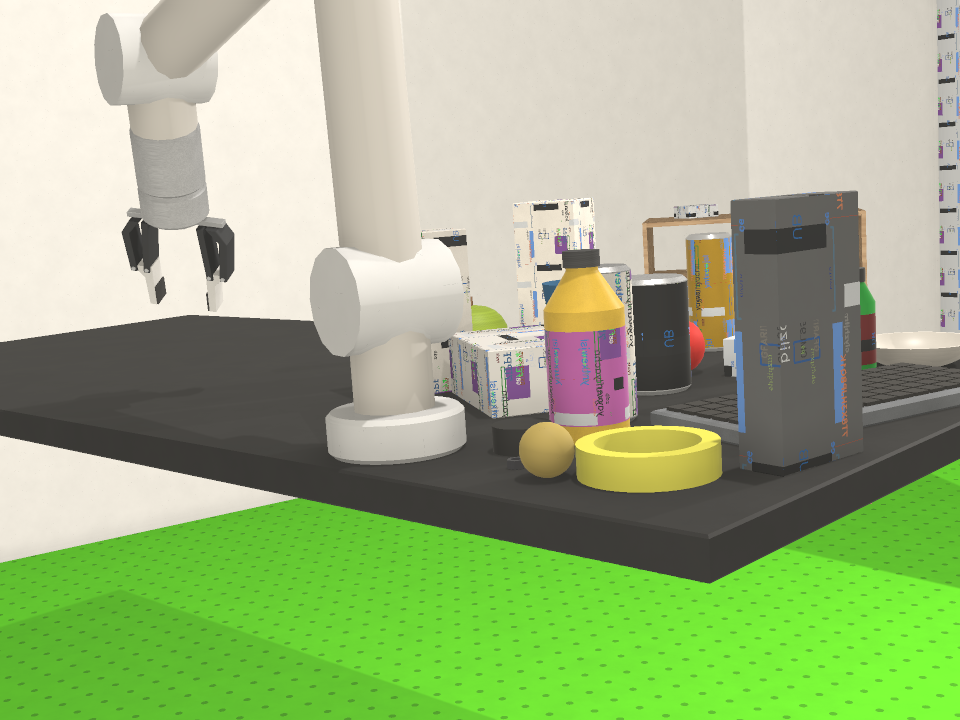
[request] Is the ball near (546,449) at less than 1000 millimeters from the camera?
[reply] Yes
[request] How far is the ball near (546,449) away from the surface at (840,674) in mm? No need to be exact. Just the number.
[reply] 1466
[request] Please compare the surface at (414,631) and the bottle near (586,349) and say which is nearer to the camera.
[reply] bottle near (586,349)
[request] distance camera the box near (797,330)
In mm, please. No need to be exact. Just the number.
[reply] 838
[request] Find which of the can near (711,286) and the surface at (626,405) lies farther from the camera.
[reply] can near (711,286)
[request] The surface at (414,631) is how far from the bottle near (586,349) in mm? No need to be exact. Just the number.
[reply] 1607
